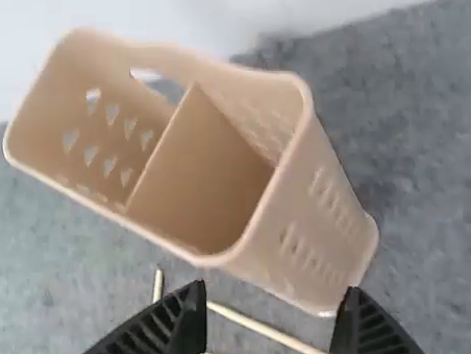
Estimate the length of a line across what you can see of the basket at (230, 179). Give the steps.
Actual span ≈ 21.8 cm
Opposite edges: (47, 62), (376, 241)
Span in pixels = √((376 − 47)² + (241 − 62)²) = 375 px
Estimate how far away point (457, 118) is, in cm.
30.0
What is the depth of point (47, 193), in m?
0.440
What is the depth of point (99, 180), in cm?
30.6
